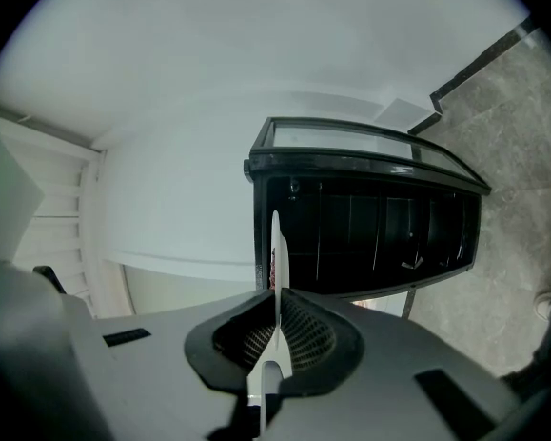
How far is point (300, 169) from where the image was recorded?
326 mm

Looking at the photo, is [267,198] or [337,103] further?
[337,103]

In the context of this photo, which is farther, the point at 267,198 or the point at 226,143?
the point at 226,143

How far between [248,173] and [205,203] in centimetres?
62.3

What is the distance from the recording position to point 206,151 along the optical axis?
814 millimetres

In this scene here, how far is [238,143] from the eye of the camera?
31.38 inches

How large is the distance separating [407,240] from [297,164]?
82.4cm

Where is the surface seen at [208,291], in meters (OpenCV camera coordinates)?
(-0.499, 0.539, 0.967)

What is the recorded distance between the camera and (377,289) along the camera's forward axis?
1.260 feet

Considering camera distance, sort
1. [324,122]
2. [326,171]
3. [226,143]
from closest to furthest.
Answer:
[326,171], [324,122], [226,143]

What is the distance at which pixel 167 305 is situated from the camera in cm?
101.1

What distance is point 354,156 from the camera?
300mm

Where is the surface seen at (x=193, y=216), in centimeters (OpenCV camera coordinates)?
(-52.4, -2.2, 85.0)

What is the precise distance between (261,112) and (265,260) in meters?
0.868

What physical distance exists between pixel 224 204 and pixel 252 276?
0.476 meters

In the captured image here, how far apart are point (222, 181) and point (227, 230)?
0.303 metres

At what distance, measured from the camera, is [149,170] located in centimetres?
84.5

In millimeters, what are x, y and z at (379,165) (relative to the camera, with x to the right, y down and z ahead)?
(263, -138, 302)

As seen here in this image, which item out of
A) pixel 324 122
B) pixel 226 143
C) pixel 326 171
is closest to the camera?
pixel 326 171

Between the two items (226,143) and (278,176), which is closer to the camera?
(278,176)

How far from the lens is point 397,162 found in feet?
0.955

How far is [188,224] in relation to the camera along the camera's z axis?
2.805 feet

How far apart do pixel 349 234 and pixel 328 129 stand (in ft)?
1.684
